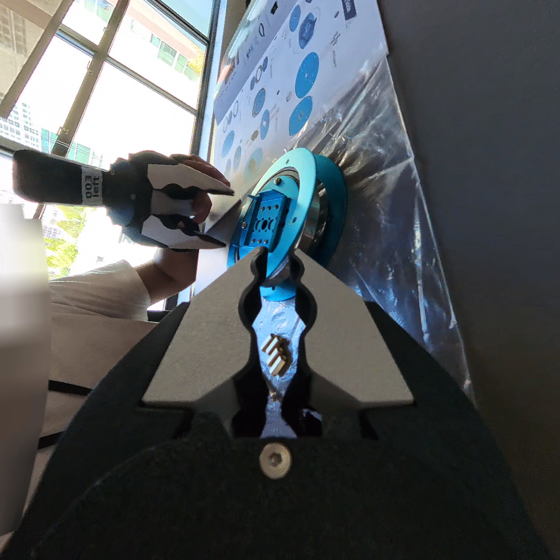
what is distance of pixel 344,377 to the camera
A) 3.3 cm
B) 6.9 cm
B
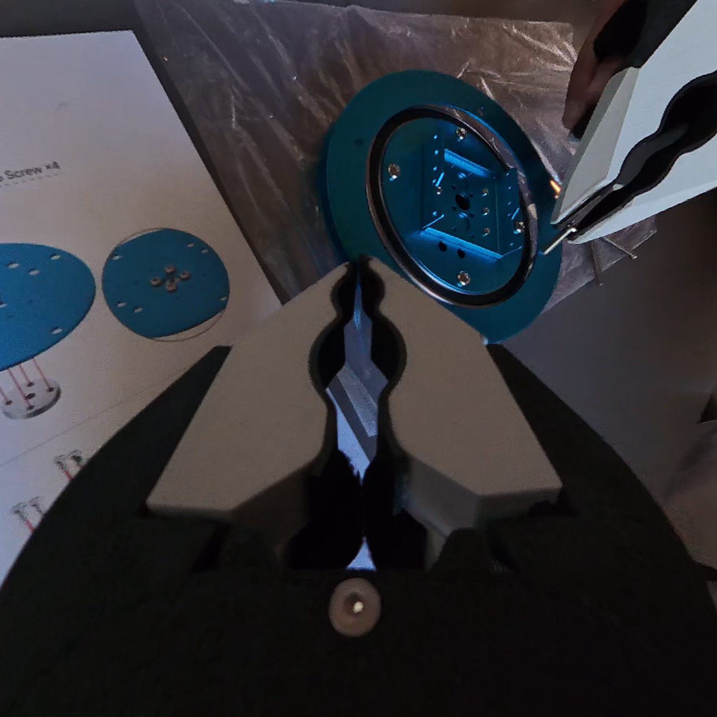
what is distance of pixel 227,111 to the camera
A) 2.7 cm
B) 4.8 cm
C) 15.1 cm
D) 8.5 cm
C
